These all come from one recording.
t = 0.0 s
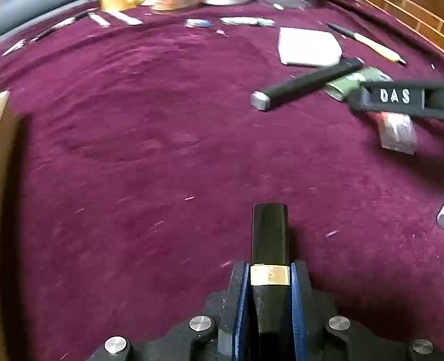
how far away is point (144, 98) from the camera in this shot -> around 237 millimeters
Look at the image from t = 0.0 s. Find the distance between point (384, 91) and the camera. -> around 132 millimeters
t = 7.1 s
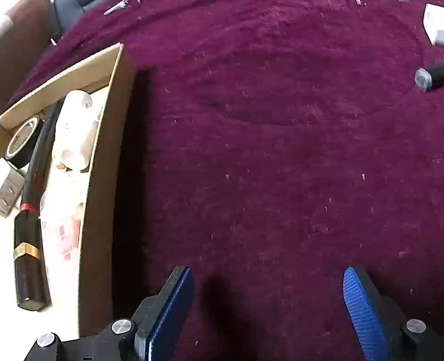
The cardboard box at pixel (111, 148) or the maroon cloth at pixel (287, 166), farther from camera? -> the cardboard box
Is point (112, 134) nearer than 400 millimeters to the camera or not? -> yes
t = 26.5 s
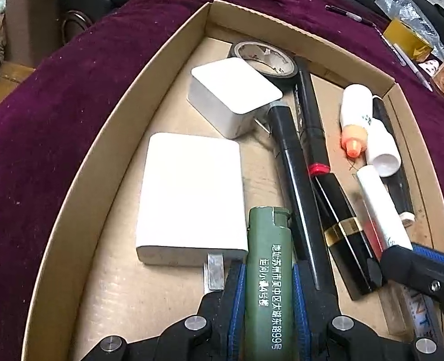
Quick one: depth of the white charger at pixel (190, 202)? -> around 114 millimeters
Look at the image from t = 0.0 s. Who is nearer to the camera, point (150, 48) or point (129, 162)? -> point (129, 162)
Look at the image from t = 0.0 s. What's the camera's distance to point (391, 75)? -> around 264 millimeters
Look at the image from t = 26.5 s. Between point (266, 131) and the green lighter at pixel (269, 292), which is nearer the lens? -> the green lighter at pixel (269, 292)
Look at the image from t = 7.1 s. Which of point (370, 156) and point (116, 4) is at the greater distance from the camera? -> point (116, 4)
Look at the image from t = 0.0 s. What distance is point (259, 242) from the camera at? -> around 120 millimeters
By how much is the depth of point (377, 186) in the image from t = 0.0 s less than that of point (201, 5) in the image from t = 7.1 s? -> 150 millimeters
